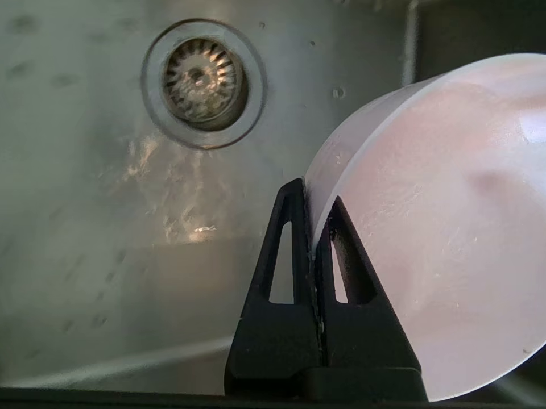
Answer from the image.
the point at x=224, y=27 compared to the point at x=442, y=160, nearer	point at x=442, y=160
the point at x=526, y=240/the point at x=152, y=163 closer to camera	point at x=526, y=240
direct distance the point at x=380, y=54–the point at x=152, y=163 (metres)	0.25
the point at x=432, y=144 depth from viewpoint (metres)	0.17
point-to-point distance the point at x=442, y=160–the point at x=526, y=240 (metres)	0.06
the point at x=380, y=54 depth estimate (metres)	0.38
